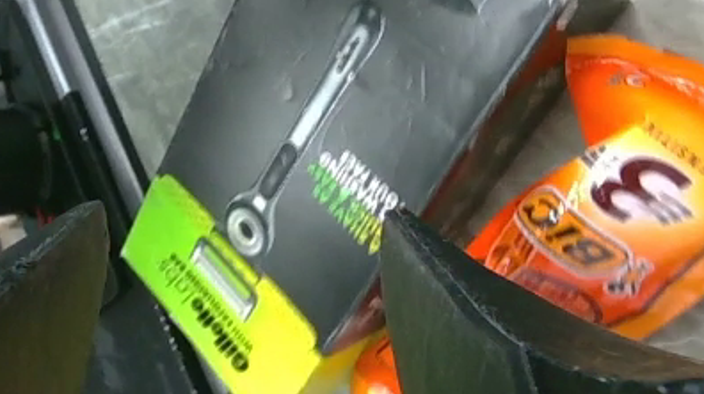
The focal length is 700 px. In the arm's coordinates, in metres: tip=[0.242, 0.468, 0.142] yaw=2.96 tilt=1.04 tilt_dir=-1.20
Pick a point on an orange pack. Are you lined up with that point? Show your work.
Orange pack: pixel (696, 178)
Spot straight below the gripper: (414, 188)
Gap right in the image ~ 0.067 m
Gap up in the image ~ 0.006 m
Image right, in the arm's axes = (cos(yaw), sin(yaw)) = (cos(2.96), sin(2.96)) = (-0.984, 0.181)
Image up, in the arm's axes = (-sin(yaw), cos(yaw)) = (-0.181, -0.984)
Move = gap right * image right + gap up * image up = 0.067 * (-0.984, 0.181) + 0.006 * (-0.181, -0.984) = (-0.067, 0.006) m
Goal = tip + move = (0.242, 0.468) + (-0.067, 0.006) = (0.175, 0.474) m
Length of the move = sqrt((-0.067)**2 + 0.006**2) = 0.067 m
Lined up (within 0.02 m)? 0.067 >= 0.02, so no
